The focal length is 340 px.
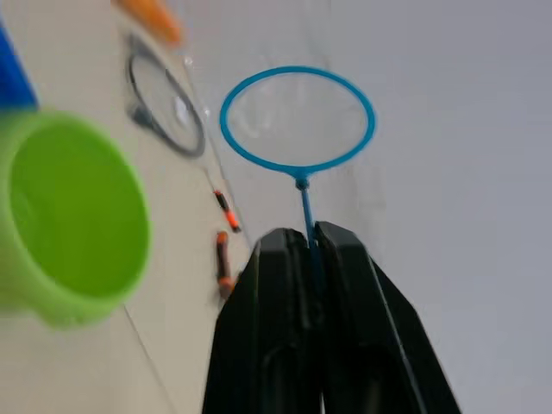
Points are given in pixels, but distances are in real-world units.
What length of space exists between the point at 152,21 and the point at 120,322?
1.620 ft

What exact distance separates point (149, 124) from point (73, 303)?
0.321m

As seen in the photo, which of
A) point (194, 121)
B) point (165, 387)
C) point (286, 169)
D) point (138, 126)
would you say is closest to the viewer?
point (286, 169)

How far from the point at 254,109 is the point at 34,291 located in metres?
0.131

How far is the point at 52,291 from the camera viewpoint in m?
0.142

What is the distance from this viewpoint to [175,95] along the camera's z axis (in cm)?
54.1

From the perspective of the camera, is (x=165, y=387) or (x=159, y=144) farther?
(x=159, y=144)

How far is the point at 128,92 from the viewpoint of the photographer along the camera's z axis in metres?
0.406

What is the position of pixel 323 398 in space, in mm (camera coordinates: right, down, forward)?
(9, 37, 65)

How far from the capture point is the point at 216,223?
1.725ft

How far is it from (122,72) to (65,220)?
10.71 inches

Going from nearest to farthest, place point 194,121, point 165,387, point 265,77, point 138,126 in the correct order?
point 265,77 → point 165,387 → point 138,126 → point 194,121

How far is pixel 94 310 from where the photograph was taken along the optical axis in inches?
6.38

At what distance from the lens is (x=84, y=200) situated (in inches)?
8.30

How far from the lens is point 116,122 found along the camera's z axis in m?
0.363

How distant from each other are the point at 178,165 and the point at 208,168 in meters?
0.108

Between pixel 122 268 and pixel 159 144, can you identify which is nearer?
pixel 122 268

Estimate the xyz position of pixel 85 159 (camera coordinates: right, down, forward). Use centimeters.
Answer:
(-11.6, -2.7, 20.3)

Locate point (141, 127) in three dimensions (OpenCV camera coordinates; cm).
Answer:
(-16.4, -9.4, 40.8)

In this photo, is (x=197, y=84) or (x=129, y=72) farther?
(x=197, y=84)

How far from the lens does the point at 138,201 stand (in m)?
0.223

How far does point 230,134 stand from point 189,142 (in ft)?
1.318

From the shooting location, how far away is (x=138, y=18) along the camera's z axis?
0.507 meters
